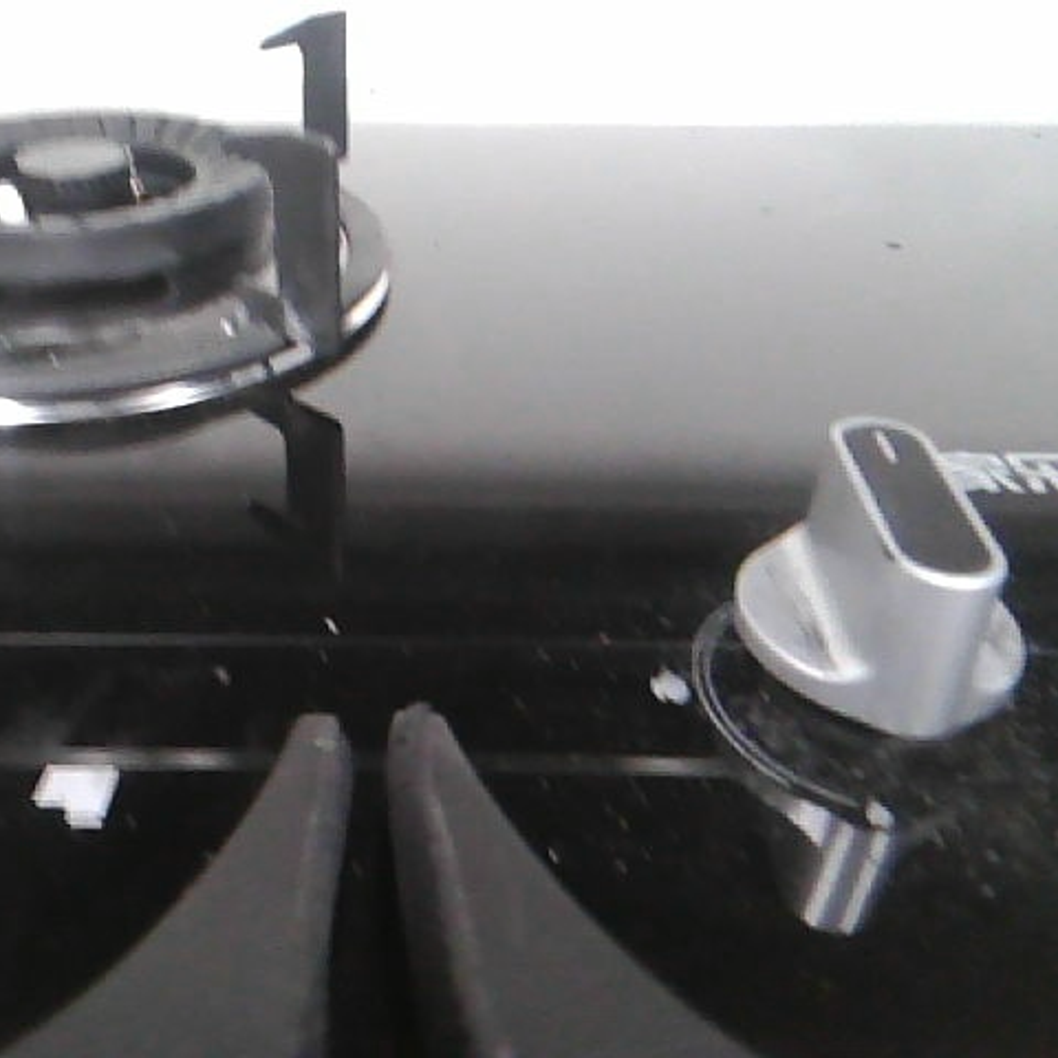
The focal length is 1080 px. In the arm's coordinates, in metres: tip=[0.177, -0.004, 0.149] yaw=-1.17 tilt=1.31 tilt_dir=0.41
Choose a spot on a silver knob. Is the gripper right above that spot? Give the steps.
Silver knob: at (871, 607)
Going straight down, the gripper lands at: (370, 1009)
Offset right in the image: about 0.075 m
Offset up in the image: about 0.045 m
Image right, in the arm's axes = (cos(yaw), sin(yaw)) = (cos(-1.17), sin(-1.17)) = (0.390, -0.921)
Image up, in the arm's axes = (-sin(yaw), cos(yaw)) = (0.921, 0.390)
Move = offset right * image right + offset up * image up = 0.075 * (0.390, -0.921) + 0.045 * (0.921, 0.390) = (0.071, -0.052) m
Goal = tip + move = (0.177, -0.004) + (0.071, -0.052) = (0.248, -0.056) m
Length of the move = sqrt(0.071^2 + (-0.052)^2) = 0.088 m
Lined up (within 0.02 m)? 0.088 >= 0.02, so no
